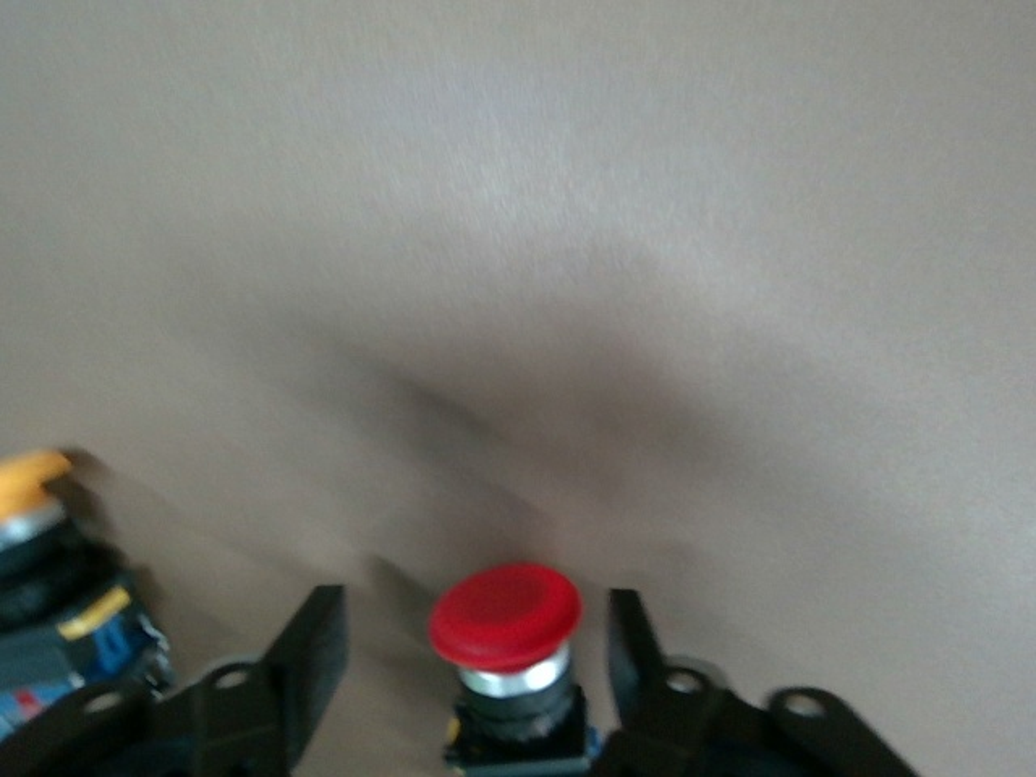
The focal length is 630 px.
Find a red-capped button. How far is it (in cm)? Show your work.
Pixel: (505, 619)
Endpoints: (431, 618), (578, 618)
Apparent size = 578 - 431 = 147 px
Real size ≈ 3.7 cm
Depth = focal length · real size / apparent size = 630 · 3.7 / 147 = 15.9 cm
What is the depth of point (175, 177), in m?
0.161
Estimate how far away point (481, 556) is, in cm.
17.4
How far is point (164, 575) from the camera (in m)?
0.179
